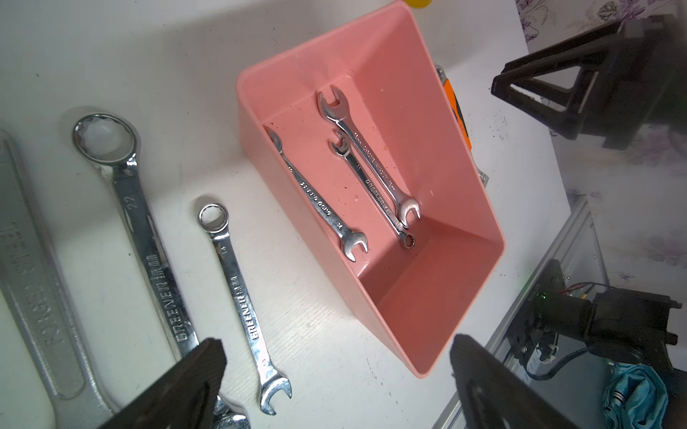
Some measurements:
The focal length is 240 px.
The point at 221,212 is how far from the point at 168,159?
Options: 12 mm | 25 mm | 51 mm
51 mm
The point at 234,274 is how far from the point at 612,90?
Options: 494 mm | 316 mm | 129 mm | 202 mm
316 mm
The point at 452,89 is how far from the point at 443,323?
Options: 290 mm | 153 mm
290 mm
